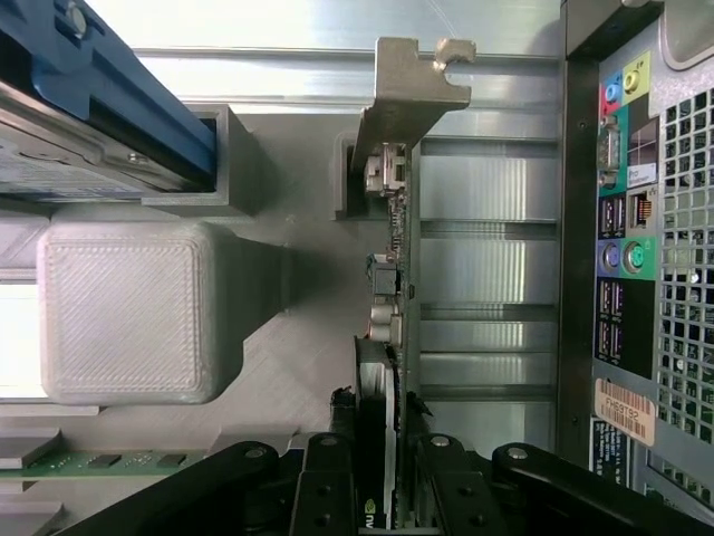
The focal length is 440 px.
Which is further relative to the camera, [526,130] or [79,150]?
[526,130]

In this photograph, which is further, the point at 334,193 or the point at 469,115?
the point at 469,115

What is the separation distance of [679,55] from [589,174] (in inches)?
2.17

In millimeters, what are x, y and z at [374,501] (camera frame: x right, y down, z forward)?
(5, 67, 128)

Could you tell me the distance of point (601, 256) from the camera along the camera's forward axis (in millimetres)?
191

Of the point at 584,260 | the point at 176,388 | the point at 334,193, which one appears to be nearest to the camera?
the point at 176,388

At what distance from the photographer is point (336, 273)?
0.674 ft

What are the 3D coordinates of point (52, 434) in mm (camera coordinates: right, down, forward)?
(-140, 75, 201)

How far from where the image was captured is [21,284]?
0.626ft

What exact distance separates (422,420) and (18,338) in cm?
17.5

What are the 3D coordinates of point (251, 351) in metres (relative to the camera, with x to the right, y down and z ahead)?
(-0.049, 0.037, 0.206)

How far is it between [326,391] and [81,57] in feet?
0.54

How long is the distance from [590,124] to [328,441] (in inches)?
6.97

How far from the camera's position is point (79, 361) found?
6.4 centimetres

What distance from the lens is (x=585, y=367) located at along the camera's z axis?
7.81 inches

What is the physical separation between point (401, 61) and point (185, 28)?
17.0 cm

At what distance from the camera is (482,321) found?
21.4 centimetres

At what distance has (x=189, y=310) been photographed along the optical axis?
2.53 inches

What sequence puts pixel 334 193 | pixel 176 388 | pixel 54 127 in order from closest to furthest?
1. pixel 176 388
2. pixel 54 127
3. pixel 334 193

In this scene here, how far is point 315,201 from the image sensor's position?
204 millimetres

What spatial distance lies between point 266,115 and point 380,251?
83 millimetres

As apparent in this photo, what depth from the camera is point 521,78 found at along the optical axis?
21.0cm

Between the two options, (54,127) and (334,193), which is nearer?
(54,127)
